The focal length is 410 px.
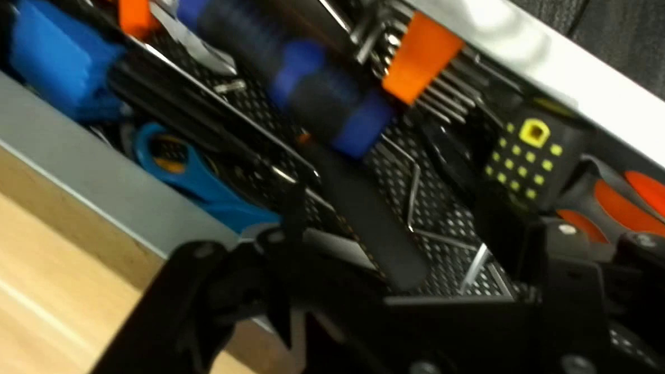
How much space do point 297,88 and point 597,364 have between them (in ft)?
0.59

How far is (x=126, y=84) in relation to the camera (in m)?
0.26

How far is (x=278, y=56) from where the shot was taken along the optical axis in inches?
8.33

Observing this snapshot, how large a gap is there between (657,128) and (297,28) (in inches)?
6.49

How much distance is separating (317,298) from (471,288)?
20.7 centimetres

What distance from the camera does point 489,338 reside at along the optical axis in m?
0.09

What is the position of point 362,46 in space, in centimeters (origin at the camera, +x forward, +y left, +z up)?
(22.1, -1.6, 7.6)

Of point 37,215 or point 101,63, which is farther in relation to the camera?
point 101,63

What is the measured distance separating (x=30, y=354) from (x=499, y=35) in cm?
27.2

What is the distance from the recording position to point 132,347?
83 millimetres

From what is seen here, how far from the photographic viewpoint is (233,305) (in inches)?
4.35

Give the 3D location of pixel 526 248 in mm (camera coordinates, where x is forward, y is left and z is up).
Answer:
(133, -63, -20)

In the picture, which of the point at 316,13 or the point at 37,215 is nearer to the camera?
the point at 37,215

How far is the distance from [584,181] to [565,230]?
0.330 feet

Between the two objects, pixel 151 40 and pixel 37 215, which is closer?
pixel 37 215

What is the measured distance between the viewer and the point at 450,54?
0.20 metres

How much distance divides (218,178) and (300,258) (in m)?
0.18

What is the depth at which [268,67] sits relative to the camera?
216mm

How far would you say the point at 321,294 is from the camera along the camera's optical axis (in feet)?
0.30

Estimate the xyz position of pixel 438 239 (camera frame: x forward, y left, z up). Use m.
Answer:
(0.260, -0.067, -0.033)

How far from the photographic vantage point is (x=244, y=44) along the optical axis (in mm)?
214
